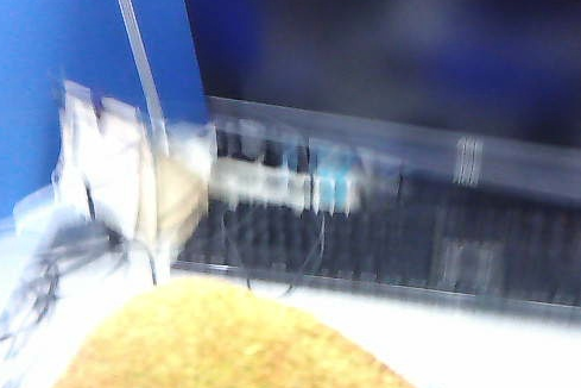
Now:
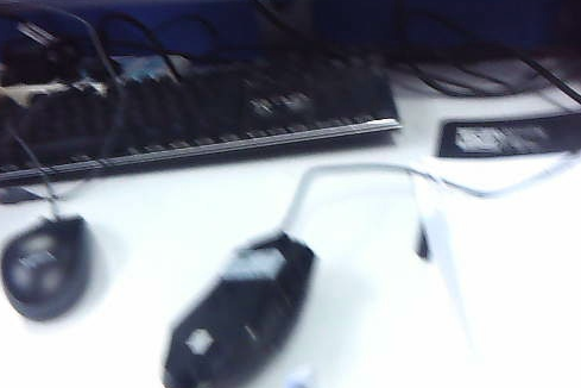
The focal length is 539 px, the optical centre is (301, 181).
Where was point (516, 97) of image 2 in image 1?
out of view
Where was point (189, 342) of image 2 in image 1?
out of view
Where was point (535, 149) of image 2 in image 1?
out of view
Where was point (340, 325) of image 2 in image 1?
out of view
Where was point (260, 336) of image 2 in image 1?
out of view
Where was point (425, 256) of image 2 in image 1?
out of view
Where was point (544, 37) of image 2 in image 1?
out of view
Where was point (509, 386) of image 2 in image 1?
out of view
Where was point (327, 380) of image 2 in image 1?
out of view
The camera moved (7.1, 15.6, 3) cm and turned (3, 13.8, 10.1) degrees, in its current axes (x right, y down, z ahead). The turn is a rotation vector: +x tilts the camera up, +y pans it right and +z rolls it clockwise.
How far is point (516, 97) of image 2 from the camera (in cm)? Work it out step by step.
Match in image 1: out of view, so can't triangulate
Estimated depth ≈ 56.2 cm
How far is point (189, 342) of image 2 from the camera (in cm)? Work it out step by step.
Match in image 1: out of view, so can't triangulate
Estimated depth ≈ 29.8 cm
